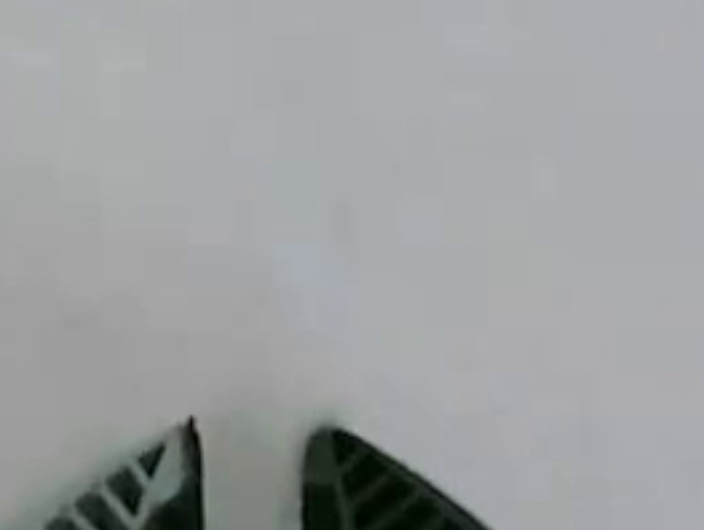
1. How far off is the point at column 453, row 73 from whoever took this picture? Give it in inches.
It's roughly 5.6 in from the lens.
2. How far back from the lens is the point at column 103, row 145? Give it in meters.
I'd say 0.144 m.
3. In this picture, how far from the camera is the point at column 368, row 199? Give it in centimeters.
Depth: 14.2 cm.
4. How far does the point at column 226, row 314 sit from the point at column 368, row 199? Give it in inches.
Roughly 0.9 in in a straight line.
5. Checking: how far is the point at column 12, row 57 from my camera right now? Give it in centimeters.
14.4 cm.
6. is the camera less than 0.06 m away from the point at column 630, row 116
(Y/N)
N
